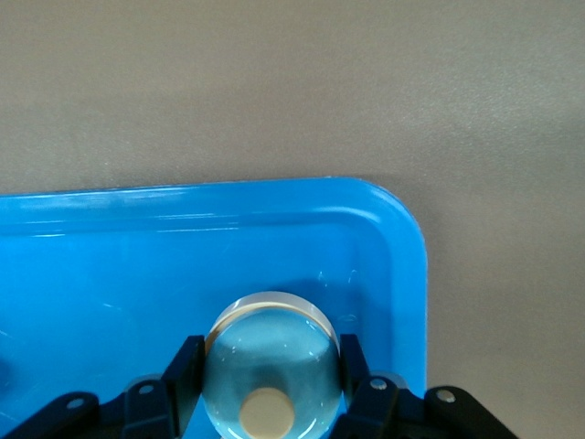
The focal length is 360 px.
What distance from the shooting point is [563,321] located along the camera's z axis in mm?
174

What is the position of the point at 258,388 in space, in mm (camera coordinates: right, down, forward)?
(-13, 62, 130)

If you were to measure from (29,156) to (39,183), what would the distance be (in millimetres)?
14

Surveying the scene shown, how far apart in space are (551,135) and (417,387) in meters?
0.128

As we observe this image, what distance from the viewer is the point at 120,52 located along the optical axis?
0.171 m

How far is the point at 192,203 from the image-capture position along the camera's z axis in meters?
0.147

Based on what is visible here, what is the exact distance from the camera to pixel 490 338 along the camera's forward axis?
0.179 metres

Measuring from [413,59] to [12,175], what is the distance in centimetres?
21.3

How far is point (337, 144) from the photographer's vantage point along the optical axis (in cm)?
16.9

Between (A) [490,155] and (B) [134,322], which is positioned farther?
(B) [134,322]

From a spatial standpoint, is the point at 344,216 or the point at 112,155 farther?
the point at 112,155

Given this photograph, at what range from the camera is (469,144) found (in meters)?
0.163

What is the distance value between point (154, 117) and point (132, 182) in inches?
1.39

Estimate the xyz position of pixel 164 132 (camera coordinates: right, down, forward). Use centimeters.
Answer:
(-6.5, -4.4, 17.6)

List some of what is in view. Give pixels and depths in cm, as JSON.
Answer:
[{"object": "blue bell", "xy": [267, 359], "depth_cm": 13.3}]

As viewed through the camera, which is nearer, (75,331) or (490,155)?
(490,155)

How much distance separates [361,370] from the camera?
0.407 ft

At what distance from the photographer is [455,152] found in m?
0.165
